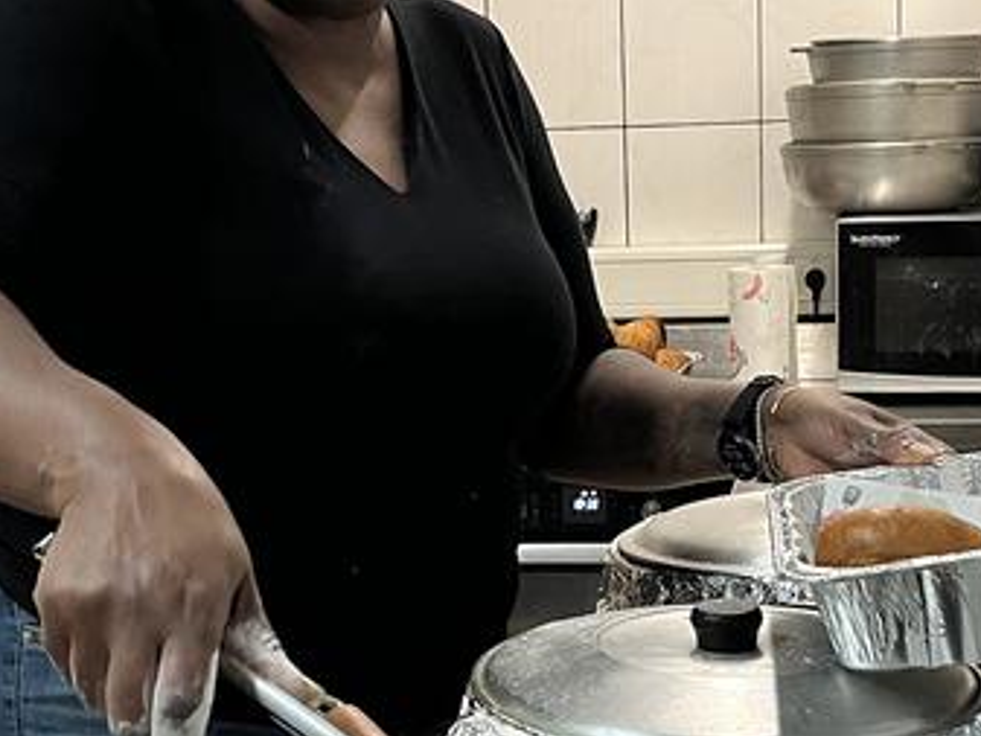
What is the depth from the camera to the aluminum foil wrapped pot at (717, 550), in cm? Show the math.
Edges: (599, 607), (811, 601)
Actual span across the view ≈ 17.8 cm
Apparent span = √((811 - 599)² + (607 - 601)²) = 212 px
Focal length ≈ 1800 px
Depth = focal length × actual span / apparent span = 1800 × 17.8 / 212 = 151.1 cm
